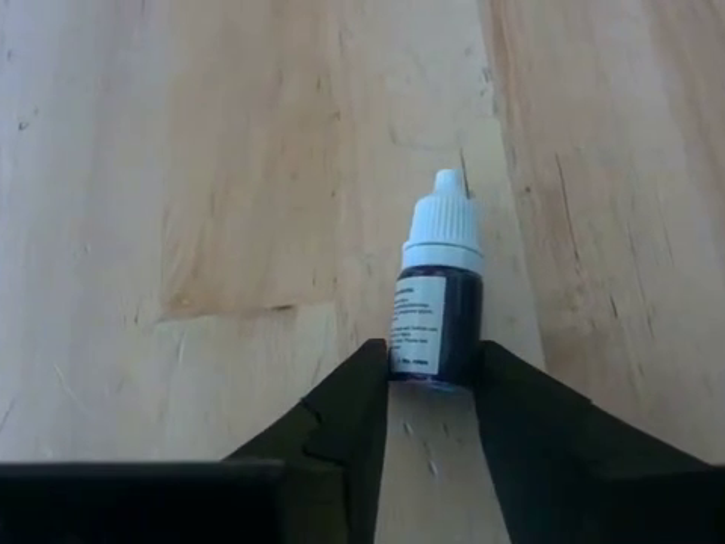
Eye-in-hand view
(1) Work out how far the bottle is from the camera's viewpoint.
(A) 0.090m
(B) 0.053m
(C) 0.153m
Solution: (A)
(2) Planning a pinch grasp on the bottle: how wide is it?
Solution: 0.016m.
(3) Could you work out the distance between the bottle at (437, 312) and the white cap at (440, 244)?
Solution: 0.013m.
